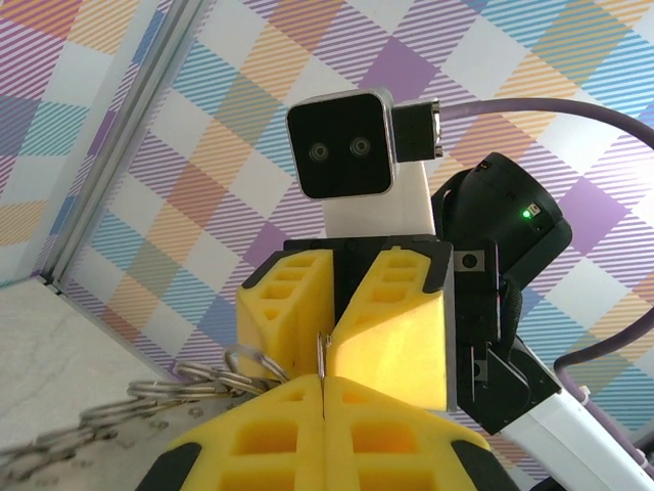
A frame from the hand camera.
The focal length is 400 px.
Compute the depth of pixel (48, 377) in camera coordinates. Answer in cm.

59.7

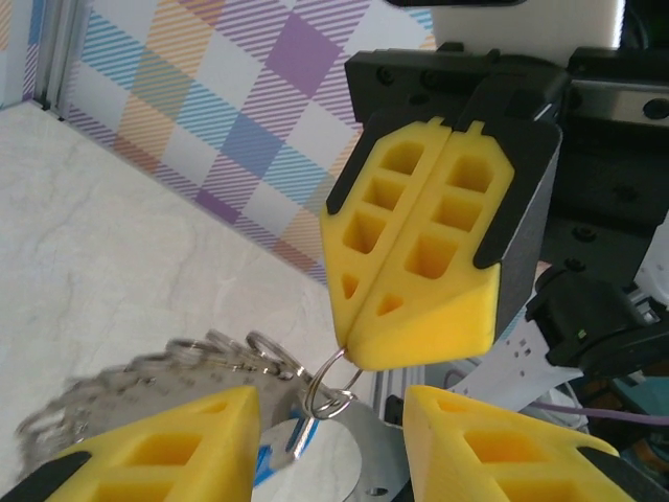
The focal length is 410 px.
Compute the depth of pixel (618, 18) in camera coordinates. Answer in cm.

10.4

